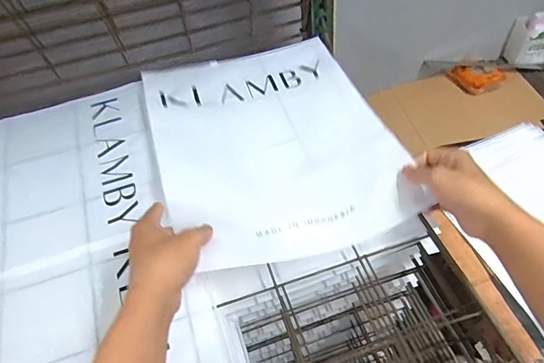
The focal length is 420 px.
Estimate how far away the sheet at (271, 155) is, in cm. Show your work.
Opposite edges: (166, 209), (413, 159)
True span ≈ 33.9 cm
Span in pixels = √((413 − 166)² + (209 − 159)²) = 252 px
Depth = focal length × true span ÷ span in pixels = 420 × 33.9 ÷ 252 = 56.5 cm
